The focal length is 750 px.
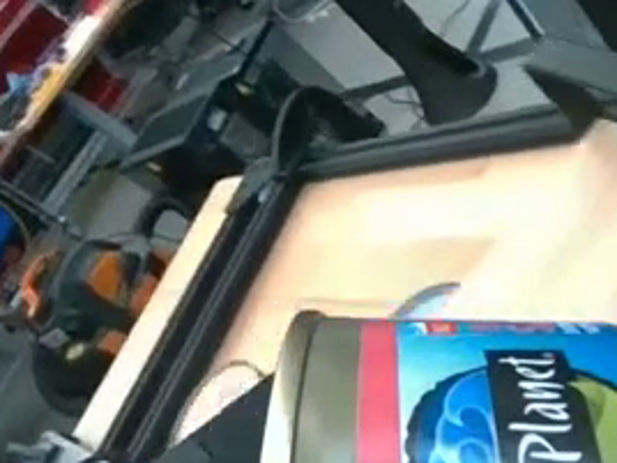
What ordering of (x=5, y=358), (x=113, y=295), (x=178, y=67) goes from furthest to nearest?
(x=178, y=67)
(x=5, y=358)
(x=113, y=295)

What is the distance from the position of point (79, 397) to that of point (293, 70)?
44.59 inches

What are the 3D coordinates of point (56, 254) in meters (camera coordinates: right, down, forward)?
(-0.684, 0.064, 2.162)

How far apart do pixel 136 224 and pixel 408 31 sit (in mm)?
1108

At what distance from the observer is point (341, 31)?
3.151 metres

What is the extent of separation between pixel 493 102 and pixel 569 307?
200.1cm

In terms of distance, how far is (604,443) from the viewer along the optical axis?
65mm

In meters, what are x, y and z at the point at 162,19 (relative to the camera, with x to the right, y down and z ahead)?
(-0.659, -0.978, 3.577)

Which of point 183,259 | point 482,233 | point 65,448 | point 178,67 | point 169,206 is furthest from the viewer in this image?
point 178,67

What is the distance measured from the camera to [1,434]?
8.865ft

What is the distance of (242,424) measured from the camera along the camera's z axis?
77 mm

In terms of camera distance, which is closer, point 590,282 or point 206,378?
point 590,282

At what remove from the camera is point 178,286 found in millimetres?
764

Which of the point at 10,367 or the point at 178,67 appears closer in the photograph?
the point at 10,367

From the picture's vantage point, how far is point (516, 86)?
80.15 inches

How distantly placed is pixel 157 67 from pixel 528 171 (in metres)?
3.262

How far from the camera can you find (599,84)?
17.1cm

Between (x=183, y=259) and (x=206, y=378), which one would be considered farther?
(x=183, y=259)

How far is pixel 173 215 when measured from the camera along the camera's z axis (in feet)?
8.329

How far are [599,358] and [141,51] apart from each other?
11.928 feet

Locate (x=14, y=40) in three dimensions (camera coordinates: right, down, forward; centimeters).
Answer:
(-141.9, -93.6, 388.3)

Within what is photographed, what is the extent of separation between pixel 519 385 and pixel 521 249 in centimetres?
13.7

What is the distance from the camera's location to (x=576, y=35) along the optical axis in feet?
4.797
